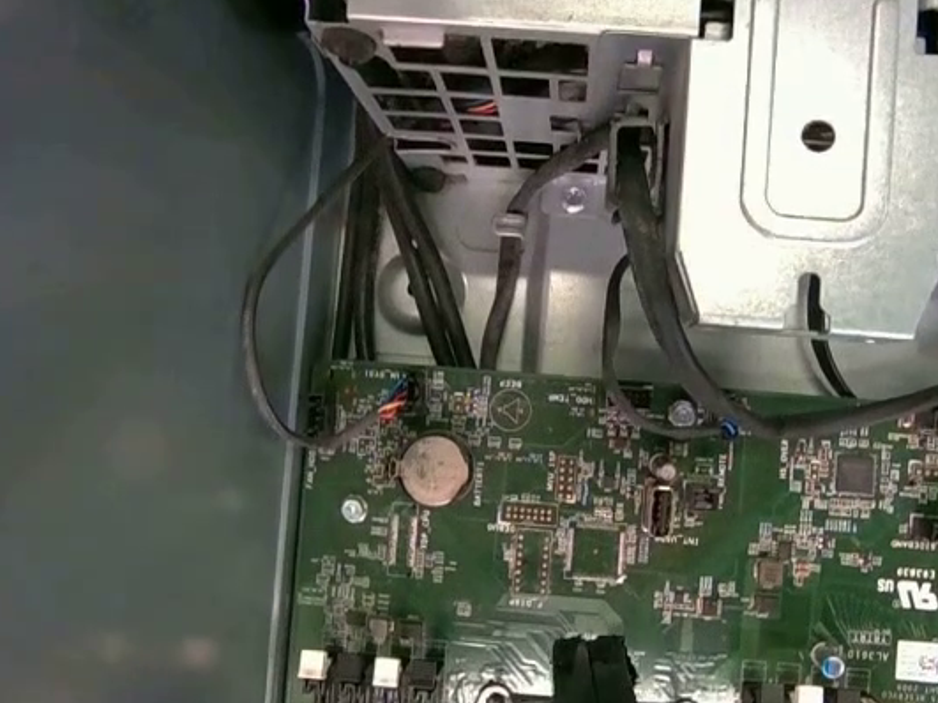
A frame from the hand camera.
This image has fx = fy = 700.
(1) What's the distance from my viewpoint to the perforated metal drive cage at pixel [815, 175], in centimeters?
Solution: 12.5 cm.
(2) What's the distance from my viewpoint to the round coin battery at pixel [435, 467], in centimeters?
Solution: 20.2 cm.
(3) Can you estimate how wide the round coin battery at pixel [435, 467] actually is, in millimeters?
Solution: 20 mm.
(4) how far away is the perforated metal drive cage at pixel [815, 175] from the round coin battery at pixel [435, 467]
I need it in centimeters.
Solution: 12.7 cm.
